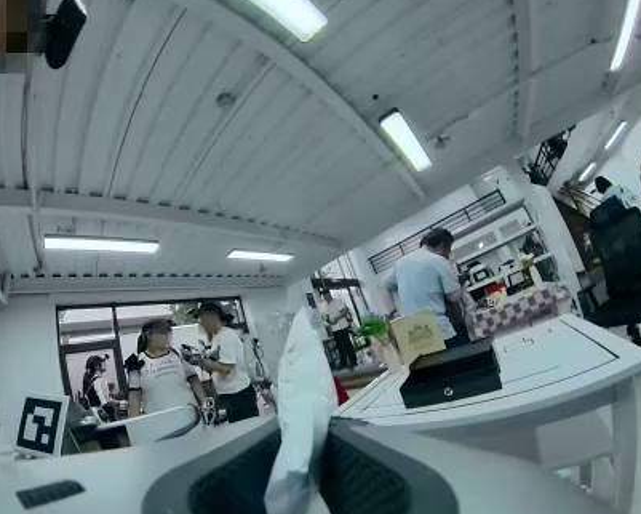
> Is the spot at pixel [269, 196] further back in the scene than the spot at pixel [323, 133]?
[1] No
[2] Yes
[2]
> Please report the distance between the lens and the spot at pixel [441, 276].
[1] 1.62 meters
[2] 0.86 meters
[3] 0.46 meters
[1]
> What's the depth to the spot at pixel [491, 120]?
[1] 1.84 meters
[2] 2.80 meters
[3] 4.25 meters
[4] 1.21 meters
[2]
